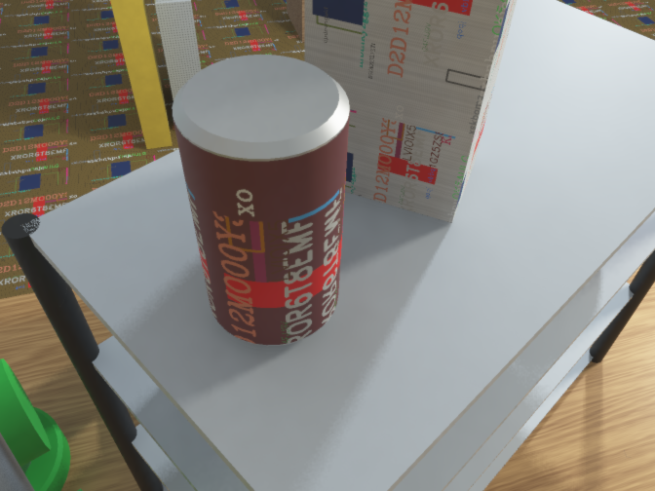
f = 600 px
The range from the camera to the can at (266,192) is 214 mm.
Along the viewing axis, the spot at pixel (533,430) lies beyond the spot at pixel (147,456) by 171 mm.
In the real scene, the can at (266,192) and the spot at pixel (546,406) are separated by 605 mm, point to point.
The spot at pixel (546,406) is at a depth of 704 mm.
